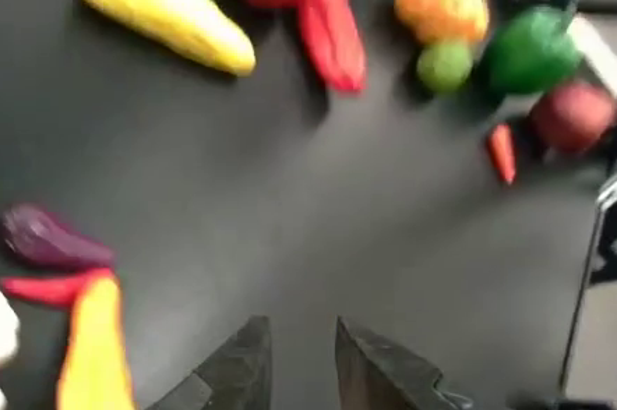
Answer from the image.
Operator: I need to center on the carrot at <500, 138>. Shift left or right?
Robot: Looks like right.
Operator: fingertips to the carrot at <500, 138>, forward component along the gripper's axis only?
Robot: Looks like 37.7 centimetres.
